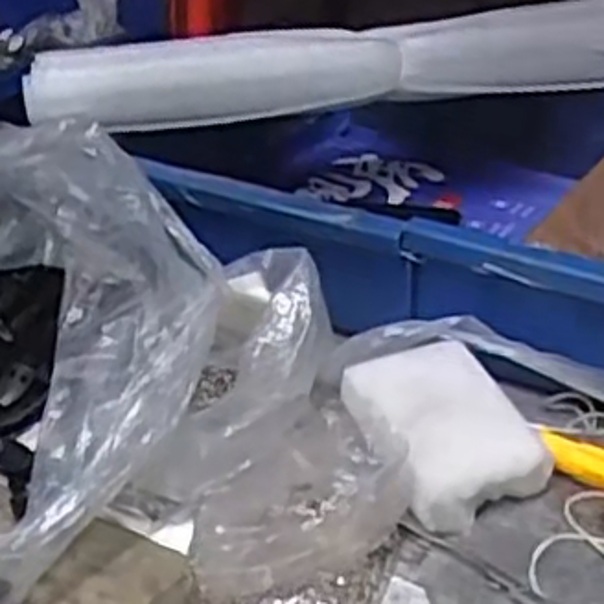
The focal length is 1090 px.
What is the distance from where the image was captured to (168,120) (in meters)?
0.62

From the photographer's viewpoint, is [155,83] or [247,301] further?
[155,83]

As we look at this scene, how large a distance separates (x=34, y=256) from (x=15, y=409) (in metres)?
0.07

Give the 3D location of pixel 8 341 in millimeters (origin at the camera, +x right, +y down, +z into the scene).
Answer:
(-135, 18, 510)

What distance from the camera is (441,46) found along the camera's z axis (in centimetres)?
63.6

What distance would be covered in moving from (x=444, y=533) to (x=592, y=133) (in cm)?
35.6

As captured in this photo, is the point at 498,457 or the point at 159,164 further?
the point at 159,164

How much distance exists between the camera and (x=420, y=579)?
0.41m

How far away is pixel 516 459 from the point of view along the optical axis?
446mm

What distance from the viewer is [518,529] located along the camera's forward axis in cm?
43.9

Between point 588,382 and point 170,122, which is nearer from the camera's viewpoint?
point 588,382

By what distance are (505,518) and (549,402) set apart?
79 millimetres

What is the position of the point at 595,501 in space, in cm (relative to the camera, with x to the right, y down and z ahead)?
(12.1, 8.2, 45.0)

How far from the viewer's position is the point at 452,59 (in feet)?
2.08

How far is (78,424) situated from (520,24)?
370 mm

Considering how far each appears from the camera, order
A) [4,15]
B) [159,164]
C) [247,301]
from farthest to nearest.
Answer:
[4,15] → [159,164] → [247,301]

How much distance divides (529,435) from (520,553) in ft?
0.18

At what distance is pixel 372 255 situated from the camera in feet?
1.69

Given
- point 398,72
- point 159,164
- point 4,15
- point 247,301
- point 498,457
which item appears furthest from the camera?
point 4,15

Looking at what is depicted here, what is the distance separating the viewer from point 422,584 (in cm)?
41.2

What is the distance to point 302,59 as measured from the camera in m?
0.61

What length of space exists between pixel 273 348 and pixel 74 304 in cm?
9.7

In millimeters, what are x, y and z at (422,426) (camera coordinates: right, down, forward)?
(50, 51, 450)
